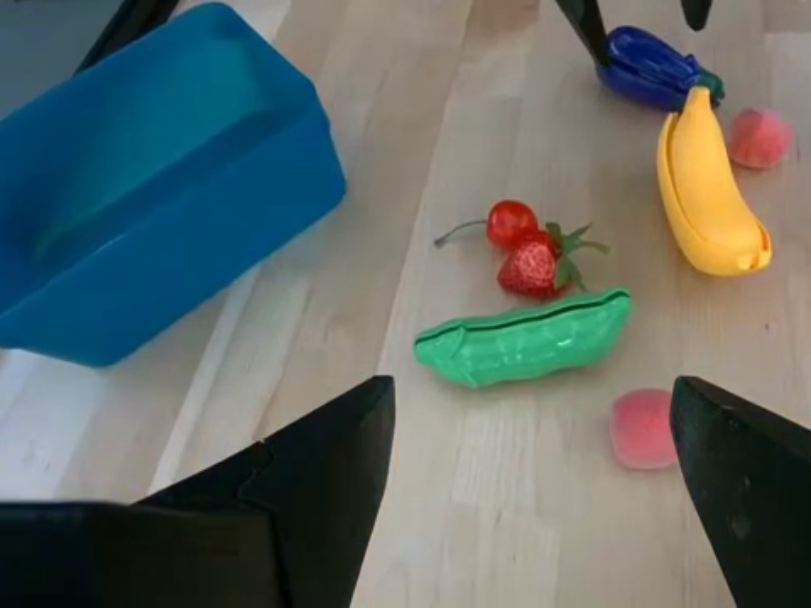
If the banana and the blue tupperware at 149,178 swapped places, would the banana look smaller to the camera afterward? yes
A laser rangefinder at the camera fires one pulse that strikes both the blue tupperware and the banana. Does the reflection off the blue tupperware come back earlier? no
If your eyes travel down the frame, which of the green pea pod or the blue tupperware is the final one they meet? the green pea pod
If a wipe transition reveals the image starting from the left edge, is the gripper revealed before or after the banana? before
In a photo editor, should I drag the small strawberry at 539,271 right or left to bring it horizontally closer to the banana? right
When listing objects in order starting from the image's left edge, does the blue tupperware come after or before the gripper? before
